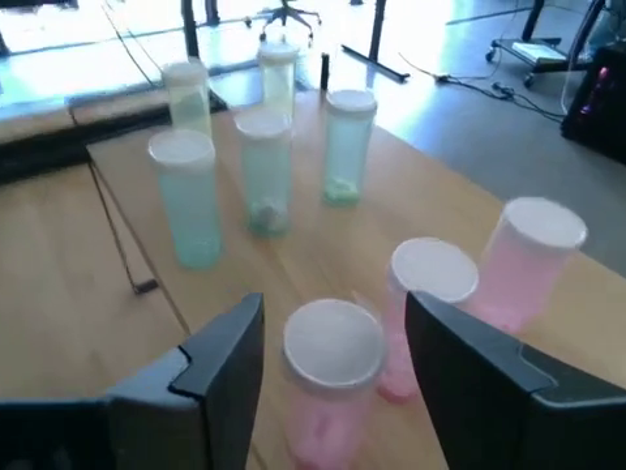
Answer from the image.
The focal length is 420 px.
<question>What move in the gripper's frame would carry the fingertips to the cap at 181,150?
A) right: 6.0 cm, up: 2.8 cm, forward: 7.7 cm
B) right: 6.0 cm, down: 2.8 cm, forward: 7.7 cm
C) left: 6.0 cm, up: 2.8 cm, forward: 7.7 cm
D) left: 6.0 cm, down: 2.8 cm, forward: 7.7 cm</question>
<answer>C</answer>
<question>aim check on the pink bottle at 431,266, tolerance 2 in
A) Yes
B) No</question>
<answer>A</answer>
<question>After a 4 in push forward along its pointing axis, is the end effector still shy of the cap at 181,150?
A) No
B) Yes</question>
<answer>A</answer>
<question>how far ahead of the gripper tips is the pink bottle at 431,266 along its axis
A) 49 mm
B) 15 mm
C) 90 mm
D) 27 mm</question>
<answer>D</answer>
